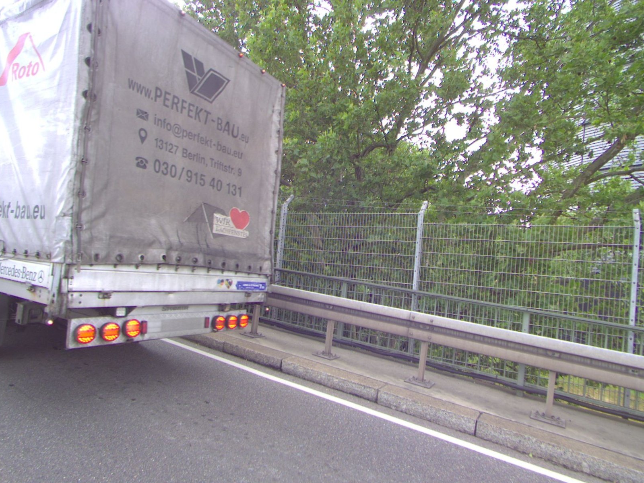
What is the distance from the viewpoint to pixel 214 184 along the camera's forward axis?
389 cm

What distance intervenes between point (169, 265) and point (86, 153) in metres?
1.02

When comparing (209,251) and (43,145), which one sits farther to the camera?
(209,251)

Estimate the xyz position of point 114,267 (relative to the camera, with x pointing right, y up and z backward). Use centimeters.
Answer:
(-153, -19, -294)

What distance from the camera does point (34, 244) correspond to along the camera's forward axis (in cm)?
294

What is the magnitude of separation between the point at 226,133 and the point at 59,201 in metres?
1.65

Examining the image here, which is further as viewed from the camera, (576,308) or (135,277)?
(576,308)

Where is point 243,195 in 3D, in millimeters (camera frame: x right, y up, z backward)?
(-823, 463, -4190)

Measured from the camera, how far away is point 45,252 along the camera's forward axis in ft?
9.27

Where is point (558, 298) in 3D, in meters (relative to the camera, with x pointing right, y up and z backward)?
(3.18, -0.75, -5.28)

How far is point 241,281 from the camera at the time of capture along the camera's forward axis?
13.3ft

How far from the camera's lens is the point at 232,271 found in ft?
13.1

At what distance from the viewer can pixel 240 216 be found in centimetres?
418

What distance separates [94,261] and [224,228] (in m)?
1.40

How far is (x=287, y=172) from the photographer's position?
4749 millimetres

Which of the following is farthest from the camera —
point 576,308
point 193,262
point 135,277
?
point 576,308

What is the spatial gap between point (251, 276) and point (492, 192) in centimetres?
412

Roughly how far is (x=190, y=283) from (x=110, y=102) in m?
1.50

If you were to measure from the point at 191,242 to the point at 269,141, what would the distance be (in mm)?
1495

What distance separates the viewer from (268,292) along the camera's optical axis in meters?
4.45

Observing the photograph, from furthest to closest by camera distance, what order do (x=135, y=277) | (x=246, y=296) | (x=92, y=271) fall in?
(x=246, y=296) → (x=135, y=277) → (x=92, y=271)

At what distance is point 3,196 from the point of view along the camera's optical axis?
329cm

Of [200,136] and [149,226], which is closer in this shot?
[149,226]
